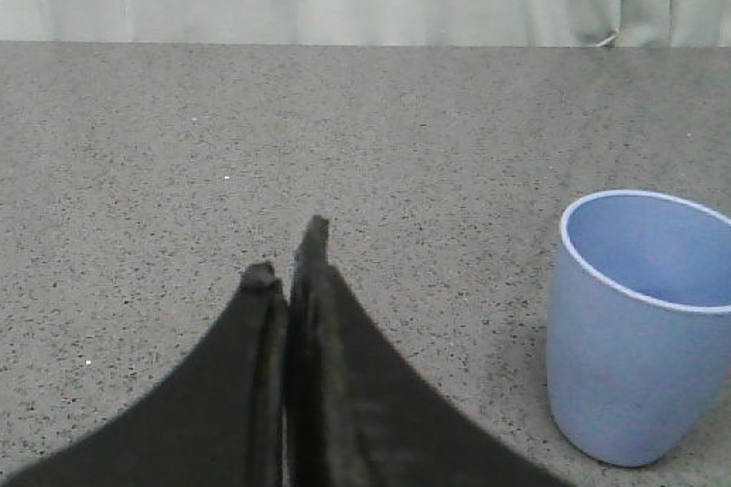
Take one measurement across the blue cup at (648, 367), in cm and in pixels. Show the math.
Actual size ≈ 11.7 cm
Opposite edges: (648, 193), (648, 462)
Size in the image = 462 - 193 = 269 px
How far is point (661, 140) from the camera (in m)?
0.574
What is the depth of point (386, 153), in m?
0.560
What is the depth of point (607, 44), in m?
0.754
